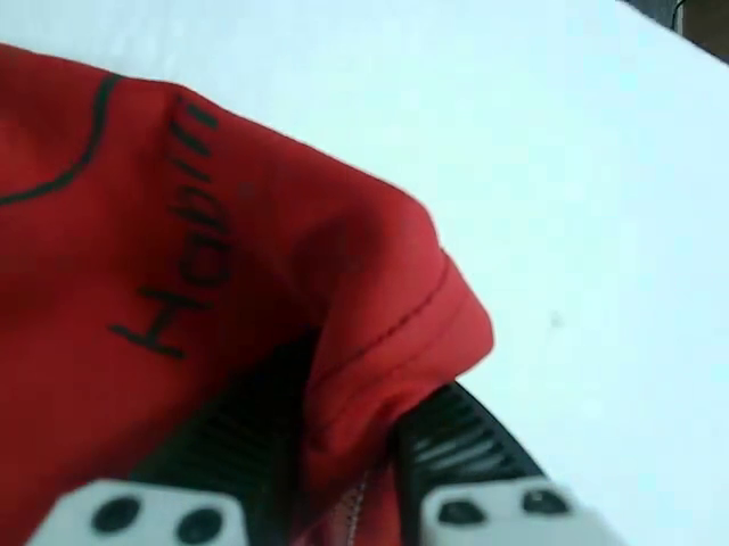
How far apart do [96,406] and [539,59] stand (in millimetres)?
204

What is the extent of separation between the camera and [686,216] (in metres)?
0.24

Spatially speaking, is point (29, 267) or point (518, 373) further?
point (518, 373)

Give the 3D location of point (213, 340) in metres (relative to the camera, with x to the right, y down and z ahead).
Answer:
(-0.042, 0.017, 0.133)

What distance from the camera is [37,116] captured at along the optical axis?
4.88 inches

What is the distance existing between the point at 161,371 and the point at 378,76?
0.12 metres

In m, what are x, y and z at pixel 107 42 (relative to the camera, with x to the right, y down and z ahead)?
(-0.079, -0.068, 0.151)

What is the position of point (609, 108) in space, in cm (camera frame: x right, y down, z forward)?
(10.3, -7.3, 22.9)

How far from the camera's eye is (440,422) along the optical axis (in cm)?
9.8

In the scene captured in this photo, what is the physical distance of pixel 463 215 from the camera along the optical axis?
0.19m

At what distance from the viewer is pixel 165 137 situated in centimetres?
12.4

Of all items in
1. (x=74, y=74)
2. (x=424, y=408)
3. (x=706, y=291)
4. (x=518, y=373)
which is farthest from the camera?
(x=706, y=291)

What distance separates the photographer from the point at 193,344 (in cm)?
13.1

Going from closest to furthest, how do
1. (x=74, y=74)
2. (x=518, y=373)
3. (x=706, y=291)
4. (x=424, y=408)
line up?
(x=424, y=408) < (x=74, y=74) < (x=518, y=373) < (x=706, y=291)

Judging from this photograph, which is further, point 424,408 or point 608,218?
point 608,218

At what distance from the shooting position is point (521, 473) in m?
0.09

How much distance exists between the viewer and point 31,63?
12.3cm

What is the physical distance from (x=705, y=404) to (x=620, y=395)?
0.05m

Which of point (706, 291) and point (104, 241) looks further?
point (706, 291)

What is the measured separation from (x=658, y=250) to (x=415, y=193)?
0.12m

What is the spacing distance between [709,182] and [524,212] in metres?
0.11

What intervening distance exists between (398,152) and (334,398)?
4.33 inches

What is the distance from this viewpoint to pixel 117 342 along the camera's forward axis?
12.6 centimetres
